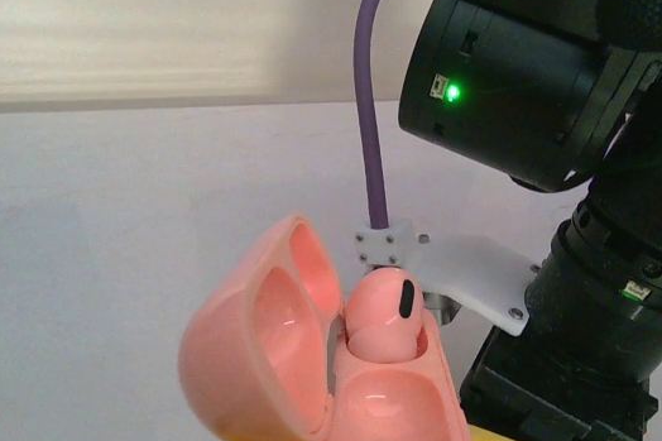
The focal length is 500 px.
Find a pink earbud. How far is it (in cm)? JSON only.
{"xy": [384, 310], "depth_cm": 8.8}
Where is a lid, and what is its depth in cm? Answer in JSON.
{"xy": [252, 358], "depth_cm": 5.7}
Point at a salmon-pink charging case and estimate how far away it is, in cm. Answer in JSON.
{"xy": [387, 439], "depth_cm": 7.0}
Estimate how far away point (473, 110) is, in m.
0.149
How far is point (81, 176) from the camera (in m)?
0.398
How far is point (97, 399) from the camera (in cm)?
26.0
